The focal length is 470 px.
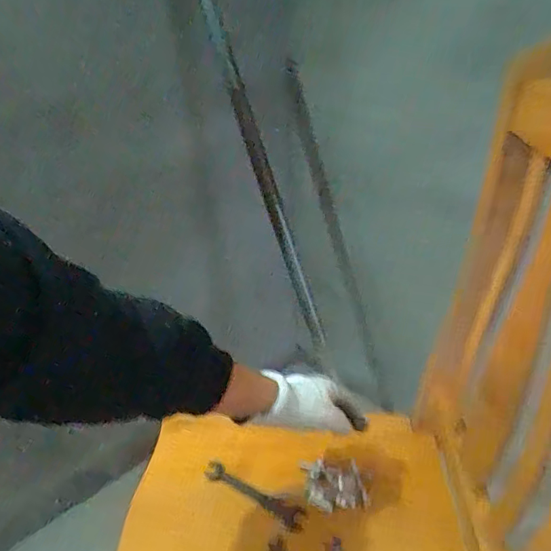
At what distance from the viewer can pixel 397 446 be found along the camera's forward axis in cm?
62.7

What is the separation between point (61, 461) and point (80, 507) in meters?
0.102

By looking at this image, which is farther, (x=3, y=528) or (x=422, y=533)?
(x=3, y=528)

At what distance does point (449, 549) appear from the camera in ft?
1.657

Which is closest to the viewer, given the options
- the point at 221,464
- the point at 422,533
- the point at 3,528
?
the point at 422,533

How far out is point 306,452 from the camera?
0.635 meters

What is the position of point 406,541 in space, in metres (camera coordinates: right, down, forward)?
(0.145, 0.293, 0.522)

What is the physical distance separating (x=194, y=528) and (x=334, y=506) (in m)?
0.165

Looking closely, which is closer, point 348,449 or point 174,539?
point 174,539

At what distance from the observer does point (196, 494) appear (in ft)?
1.907

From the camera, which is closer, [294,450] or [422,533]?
[422,533]

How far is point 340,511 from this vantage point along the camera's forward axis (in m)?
0.555

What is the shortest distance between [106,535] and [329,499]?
0.602 meters

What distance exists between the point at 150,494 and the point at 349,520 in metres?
0.239

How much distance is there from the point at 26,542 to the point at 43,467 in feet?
0.451

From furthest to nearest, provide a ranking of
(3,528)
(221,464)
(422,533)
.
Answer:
(3,528), (221,464), (422,533)

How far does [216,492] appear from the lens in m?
0.583

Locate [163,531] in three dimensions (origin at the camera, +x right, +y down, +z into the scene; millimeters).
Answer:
(-127, 290, 536)

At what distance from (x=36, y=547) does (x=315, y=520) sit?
67.5cm

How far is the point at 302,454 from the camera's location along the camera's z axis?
63.0 centimetres

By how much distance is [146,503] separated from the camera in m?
0.563

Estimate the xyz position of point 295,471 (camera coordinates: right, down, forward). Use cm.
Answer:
(2.5, 24.9, 60.1)

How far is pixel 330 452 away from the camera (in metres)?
0.634
